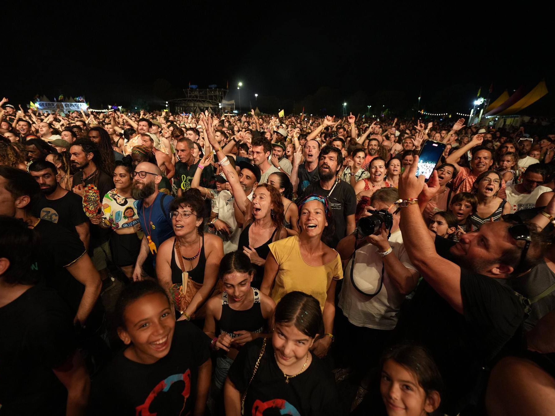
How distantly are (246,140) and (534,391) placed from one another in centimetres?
809

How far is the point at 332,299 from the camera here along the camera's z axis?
8.78ft

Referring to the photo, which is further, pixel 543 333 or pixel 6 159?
pixel 6 159

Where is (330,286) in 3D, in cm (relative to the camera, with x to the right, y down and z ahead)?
(55, 82, 263)

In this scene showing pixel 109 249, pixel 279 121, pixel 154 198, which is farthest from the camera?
pixel 279 121

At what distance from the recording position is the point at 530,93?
24.8 metres

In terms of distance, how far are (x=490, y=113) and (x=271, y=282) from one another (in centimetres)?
3952

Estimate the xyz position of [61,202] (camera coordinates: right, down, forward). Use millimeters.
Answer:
(-2795, -72, 3179)

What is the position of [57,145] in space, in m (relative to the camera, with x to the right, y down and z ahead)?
(-5.16, -1.46, 5.77)

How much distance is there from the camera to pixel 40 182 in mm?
3137

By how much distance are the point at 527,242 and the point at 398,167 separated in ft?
11.8

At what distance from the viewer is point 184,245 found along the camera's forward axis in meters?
2.72

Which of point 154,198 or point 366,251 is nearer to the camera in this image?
point 366,251

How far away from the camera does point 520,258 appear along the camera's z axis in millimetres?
1654

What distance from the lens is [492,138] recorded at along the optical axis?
474 inches

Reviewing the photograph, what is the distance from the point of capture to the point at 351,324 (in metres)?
2.74

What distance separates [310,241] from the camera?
8.36 ft

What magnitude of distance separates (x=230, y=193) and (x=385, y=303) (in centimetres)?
256

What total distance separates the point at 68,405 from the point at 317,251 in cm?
221

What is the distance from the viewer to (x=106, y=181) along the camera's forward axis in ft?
14.0

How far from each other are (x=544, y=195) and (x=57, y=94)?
233ft

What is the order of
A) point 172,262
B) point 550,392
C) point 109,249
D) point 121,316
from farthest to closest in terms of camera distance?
1. point 109,249
2. point 172,262
3. point 121,316
4. point 550,392
